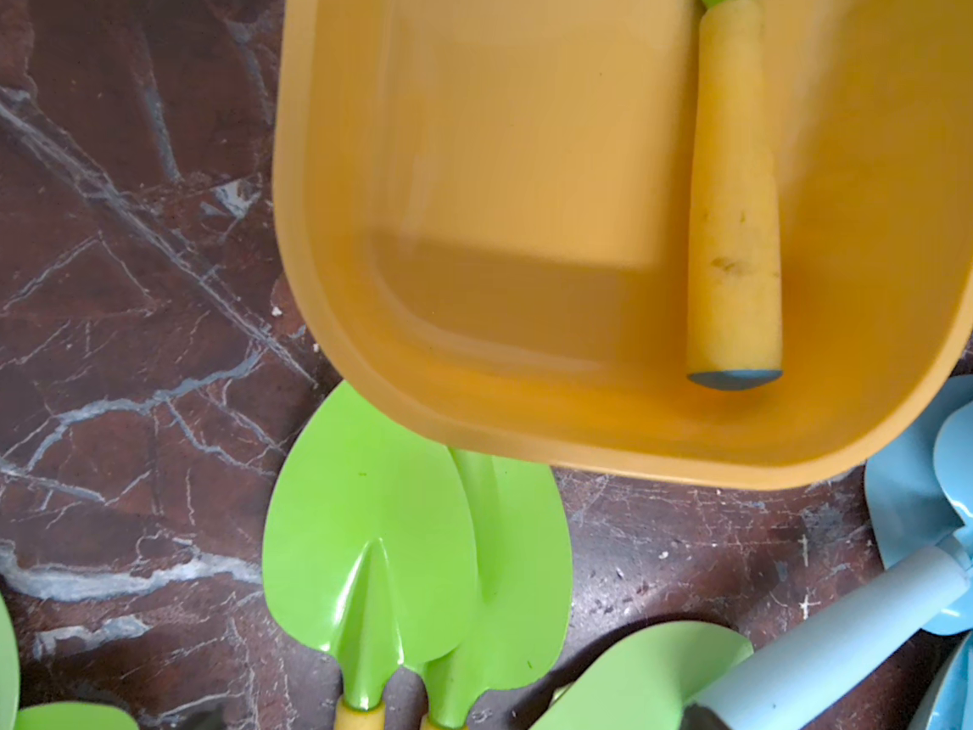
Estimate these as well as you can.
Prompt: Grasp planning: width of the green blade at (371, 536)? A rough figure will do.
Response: 81 millimeters

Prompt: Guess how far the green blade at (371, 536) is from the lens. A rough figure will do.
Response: 190 millimeters

